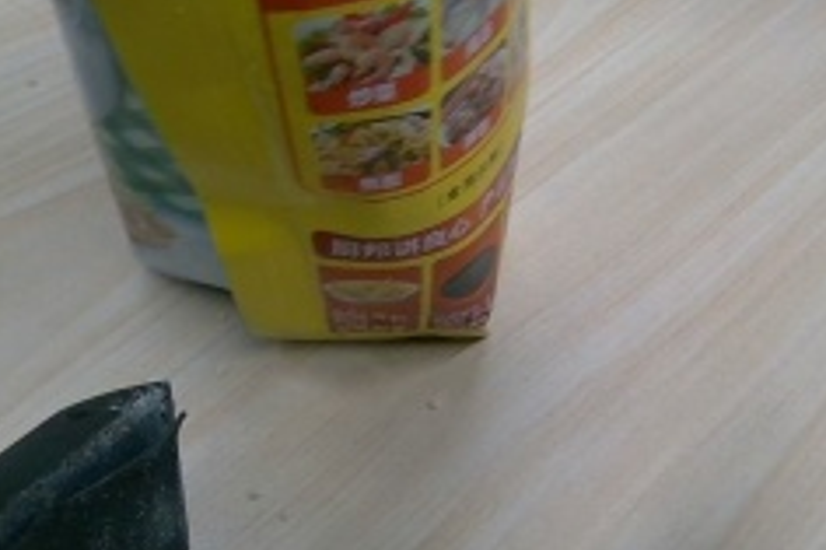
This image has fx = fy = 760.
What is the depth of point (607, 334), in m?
0.16
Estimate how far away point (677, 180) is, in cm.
19.2
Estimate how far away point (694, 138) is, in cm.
20.1
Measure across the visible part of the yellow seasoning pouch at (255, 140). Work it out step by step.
Physical span ≈ 6.1 cm
Opposite edges: (99, 140), (516, 140)
Apparent span = 516 - 99 = 417 px
